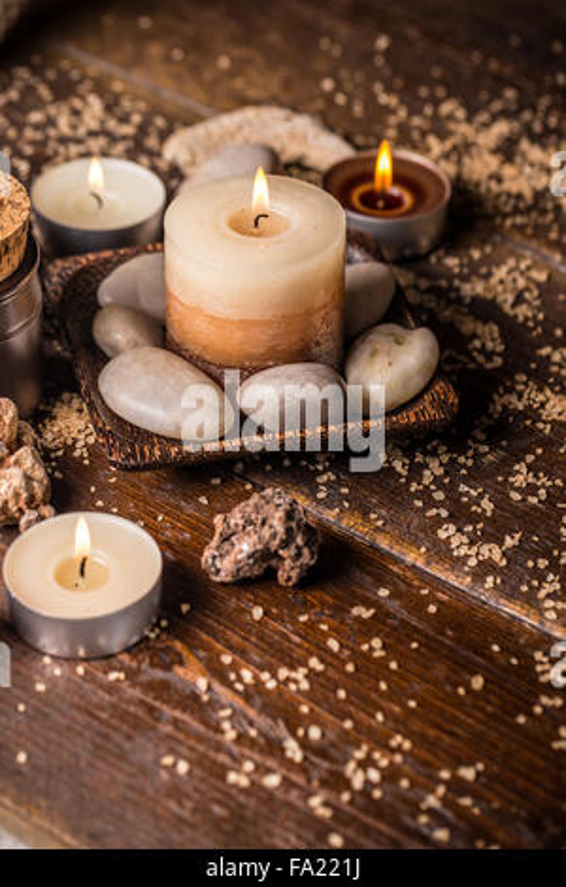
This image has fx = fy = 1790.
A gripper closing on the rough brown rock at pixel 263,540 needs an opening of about 28 millimeters.
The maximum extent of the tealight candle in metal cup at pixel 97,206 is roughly 40 millimeters.
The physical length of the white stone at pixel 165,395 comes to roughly 35 millimeters.
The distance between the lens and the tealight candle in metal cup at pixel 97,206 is 547 millimeters.
